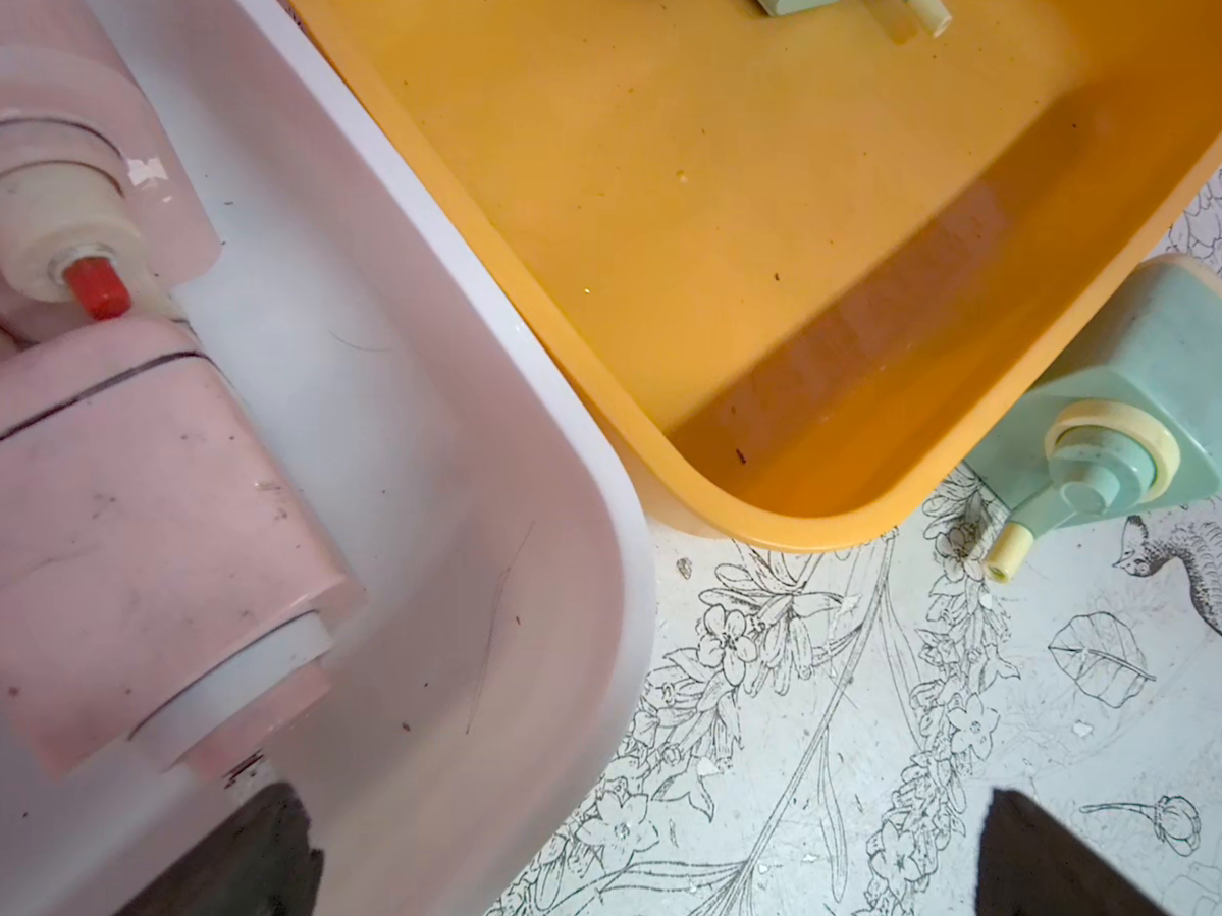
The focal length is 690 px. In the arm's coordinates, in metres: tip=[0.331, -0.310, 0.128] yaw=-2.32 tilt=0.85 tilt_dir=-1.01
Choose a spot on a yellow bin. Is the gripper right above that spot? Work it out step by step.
Yellow bin: at (804, 227)
Spot straight below the gripper: (582, 786)
Offset right in the picture ~ 0.095 m
Offset up in the picture ~ 0.181 m
Picture right, in the arm's axes = (cos(yaw), sin(yaw)) = (cos(-2.32), sin(-2.32)) = (-0.681, -0.732)
Picture up, in the arm's axes = (-sin(yaw), cos(yaw)) = (0.732, -0.681)
Move = offset right * picture right + offset up * picture up = 0.095 * (-0.681, -0.732) + 0.181 * (0.732, -0.681) = (0.068, -0.193) m
Target = tip + move = (0.331, -0.310) + (0.068, -0.193) = (0.399, -0.503) m
Distance to move = sqrt(0.068**2 + (-0.193)**2) = 0.205 m
Lined up (within 0.02 m)? 0.205 >= 0.02, so no
